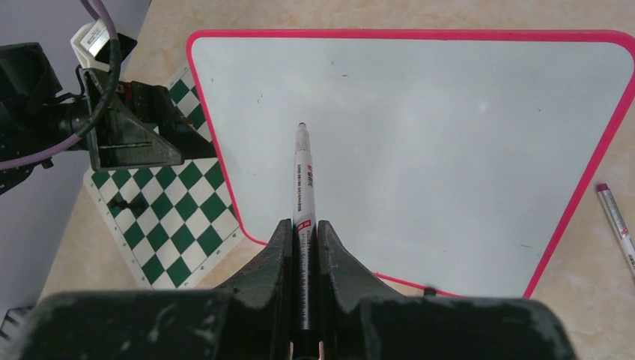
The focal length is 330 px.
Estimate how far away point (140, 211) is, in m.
0.560
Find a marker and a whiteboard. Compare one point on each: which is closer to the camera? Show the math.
Marker: at (609, 205), depth ≈ 34.6 cm
Whiteboard: at (459, 119), depth ≈ 24.6 cm
Comparison: 24.6 < 34.6
Closer to the camera: whiteboard
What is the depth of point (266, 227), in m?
0.426
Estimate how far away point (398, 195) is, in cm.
31.0
